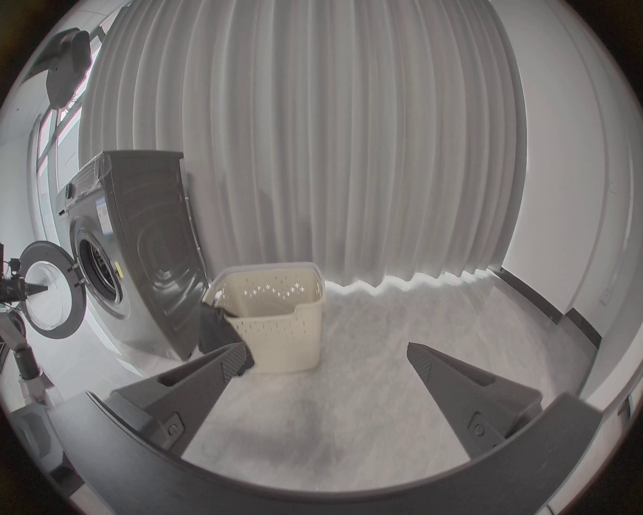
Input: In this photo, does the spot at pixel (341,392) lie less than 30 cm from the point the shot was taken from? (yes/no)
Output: no
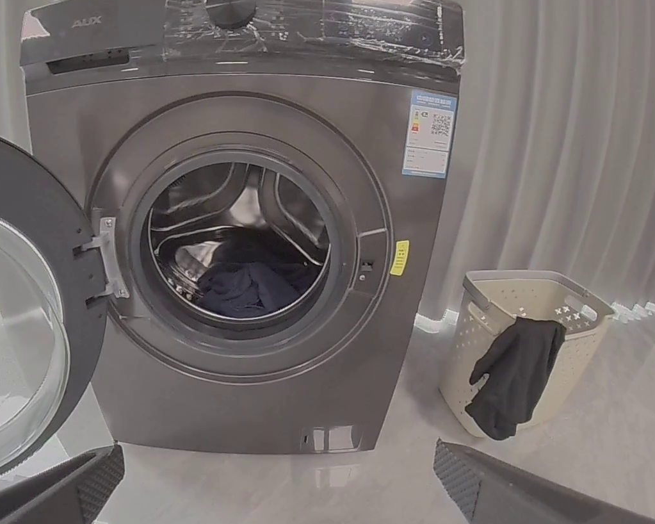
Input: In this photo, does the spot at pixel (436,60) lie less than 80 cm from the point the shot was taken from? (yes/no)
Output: yes
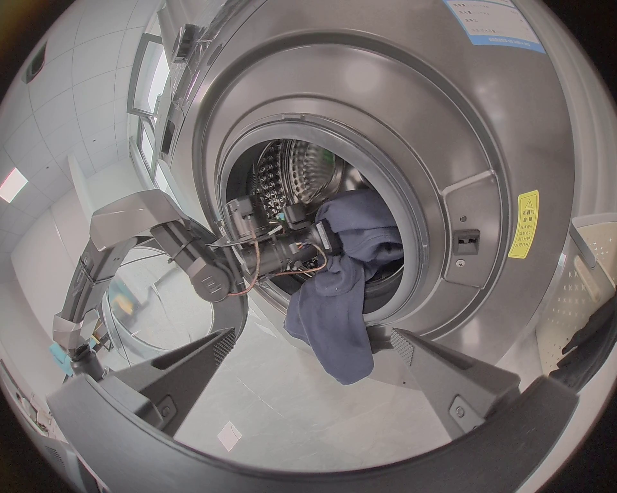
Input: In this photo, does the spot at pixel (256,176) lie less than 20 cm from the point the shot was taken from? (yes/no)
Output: no
